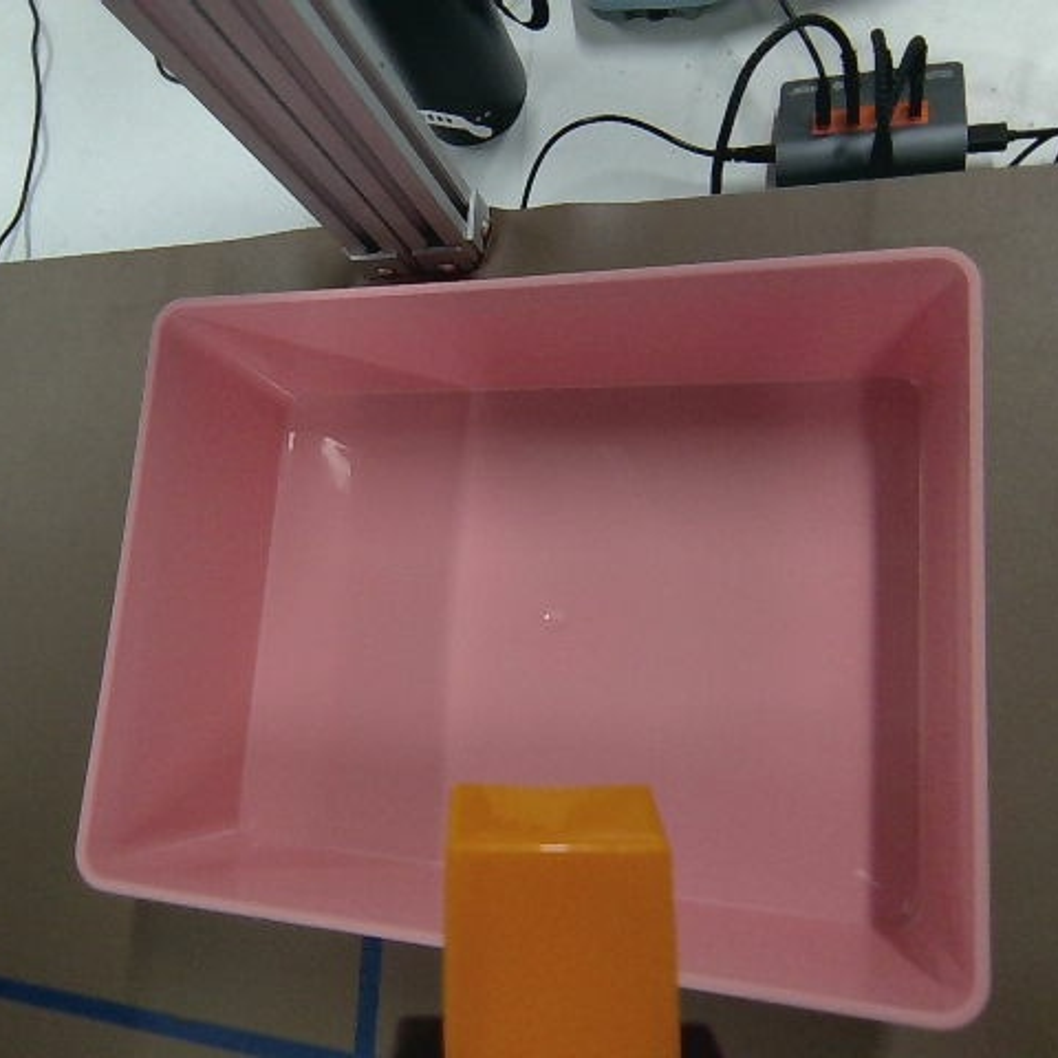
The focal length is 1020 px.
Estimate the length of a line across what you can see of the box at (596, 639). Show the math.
Real size ≈ 32.2 cm
Edge pixels: (111, 639), (984, 639)
Apparent size = 984 - 111 = 873 px
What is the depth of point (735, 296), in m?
0.376
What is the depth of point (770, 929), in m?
0.382
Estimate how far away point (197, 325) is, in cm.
44.9
